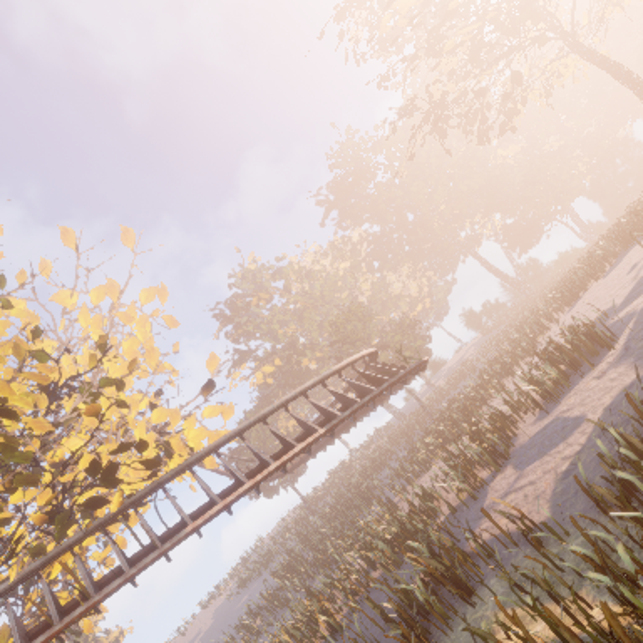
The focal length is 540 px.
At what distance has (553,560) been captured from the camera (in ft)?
28.0

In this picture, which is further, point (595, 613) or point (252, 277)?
point (252, 277)

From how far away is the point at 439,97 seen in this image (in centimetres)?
2934

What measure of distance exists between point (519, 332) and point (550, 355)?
1723 centimetres

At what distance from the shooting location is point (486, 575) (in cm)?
985

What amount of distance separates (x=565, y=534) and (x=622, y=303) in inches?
477

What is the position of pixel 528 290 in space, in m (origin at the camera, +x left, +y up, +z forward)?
(-25.36, 3.46, 63.85)

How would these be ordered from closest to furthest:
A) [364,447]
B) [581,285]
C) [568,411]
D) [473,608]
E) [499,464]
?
[473,608] < [568,411] < [499,464] < [581,285] < [364,447]

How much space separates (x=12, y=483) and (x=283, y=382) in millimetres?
45760

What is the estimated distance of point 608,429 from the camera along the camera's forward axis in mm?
8615

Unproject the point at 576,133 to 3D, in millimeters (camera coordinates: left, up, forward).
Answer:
(-36303, 26085, 75660)

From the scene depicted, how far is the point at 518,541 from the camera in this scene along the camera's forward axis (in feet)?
32.4

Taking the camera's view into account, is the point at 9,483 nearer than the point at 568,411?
Yes

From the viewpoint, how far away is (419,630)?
30.8ft

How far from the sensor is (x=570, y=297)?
1169 inches

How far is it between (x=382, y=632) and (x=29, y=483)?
8.70m

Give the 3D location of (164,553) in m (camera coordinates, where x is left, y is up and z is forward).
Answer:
(3.83, -5.82, 13.15)

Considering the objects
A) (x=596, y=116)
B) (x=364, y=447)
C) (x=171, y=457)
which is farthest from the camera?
(x=596, y=116)

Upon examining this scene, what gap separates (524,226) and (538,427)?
4930 cm

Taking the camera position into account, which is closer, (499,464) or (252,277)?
(499,464)

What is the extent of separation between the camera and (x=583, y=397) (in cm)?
1340

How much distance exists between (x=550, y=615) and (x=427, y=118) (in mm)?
28807

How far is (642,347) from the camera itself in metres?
12.7
